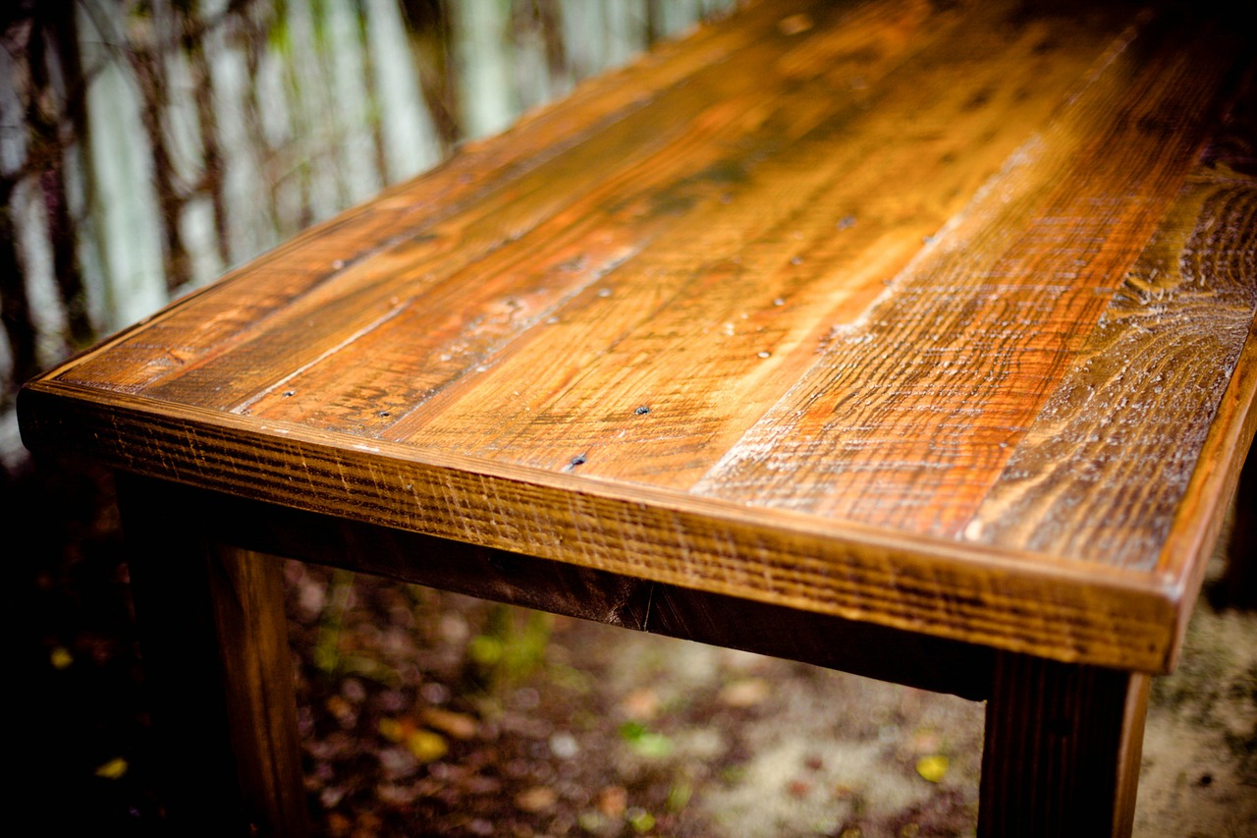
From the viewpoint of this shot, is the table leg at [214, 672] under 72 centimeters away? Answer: no
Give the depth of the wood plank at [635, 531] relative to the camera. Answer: The depth is 89.4 centimeters.
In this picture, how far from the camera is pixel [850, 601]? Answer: 84.8 centimeters from the camera.
